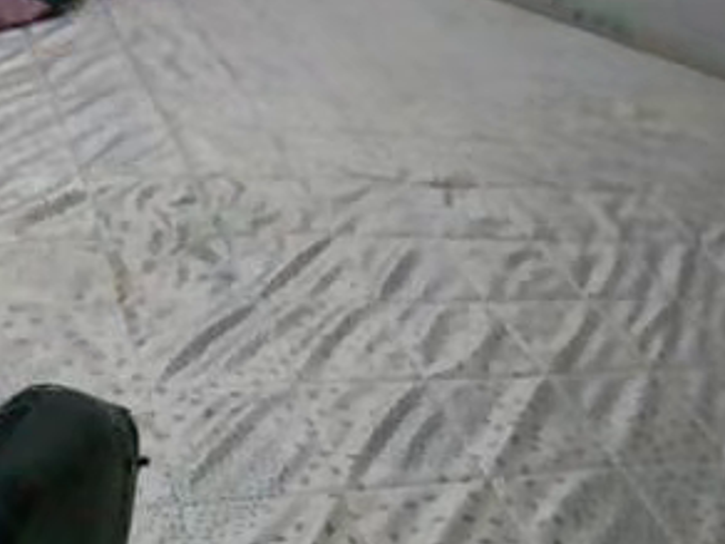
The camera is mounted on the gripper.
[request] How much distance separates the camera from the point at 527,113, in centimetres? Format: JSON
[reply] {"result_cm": 116.9}
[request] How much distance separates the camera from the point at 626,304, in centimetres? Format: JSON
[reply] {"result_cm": 84.5}
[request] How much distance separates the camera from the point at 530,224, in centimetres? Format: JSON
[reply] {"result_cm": 93.4}
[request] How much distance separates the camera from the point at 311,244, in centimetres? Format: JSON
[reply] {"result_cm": 82.7}
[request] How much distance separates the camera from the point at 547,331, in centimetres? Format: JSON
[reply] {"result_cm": 78.7}
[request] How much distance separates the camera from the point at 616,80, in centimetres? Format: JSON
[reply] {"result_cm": 132.2}
